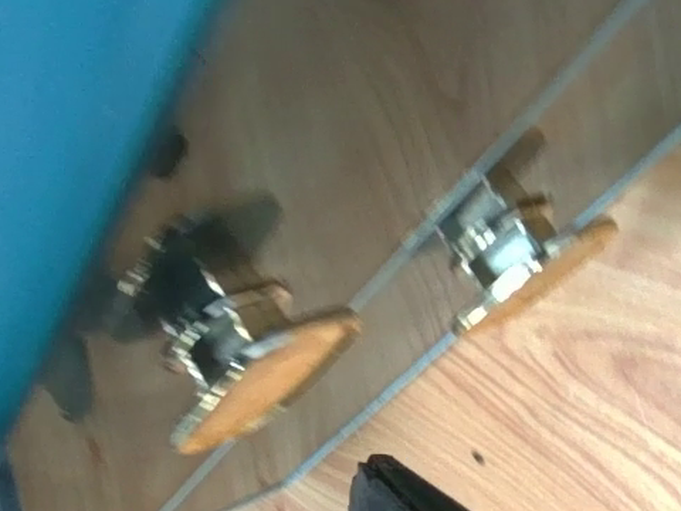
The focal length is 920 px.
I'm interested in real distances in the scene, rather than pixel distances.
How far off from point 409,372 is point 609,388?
61 mm

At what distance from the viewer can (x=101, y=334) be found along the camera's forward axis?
0.439 ft

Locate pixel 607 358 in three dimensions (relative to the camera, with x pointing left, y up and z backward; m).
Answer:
(-0.067, -0.027, -0.251)

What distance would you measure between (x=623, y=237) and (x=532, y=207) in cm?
4.6

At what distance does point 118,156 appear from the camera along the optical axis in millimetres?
103

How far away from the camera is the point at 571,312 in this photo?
255mm

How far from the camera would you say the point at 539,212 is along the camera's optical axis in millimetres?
209

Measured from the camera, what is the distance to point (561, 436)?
264 millimetres

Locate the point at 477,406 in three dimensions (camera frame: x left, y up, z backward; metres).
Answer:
(-0.039, -0.046, -0.281)

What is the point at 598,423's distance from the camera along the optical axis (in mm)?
256

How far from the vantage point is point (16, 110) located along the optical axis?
0.12m

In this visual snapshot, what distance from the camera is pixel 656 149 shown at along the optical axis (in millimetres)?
231

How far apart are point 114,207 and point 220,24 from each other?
27 millimetres

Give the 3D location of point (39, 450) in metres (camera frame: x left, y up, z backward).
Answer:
(0.054, -0.035, -0.155)

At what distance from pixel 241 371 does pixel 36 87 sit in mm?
56

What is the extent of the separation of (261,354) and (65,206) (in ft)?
0.14

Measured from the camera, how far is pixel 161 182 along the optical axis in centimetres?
11.0

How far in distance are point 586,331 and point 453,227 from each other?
0.243ft
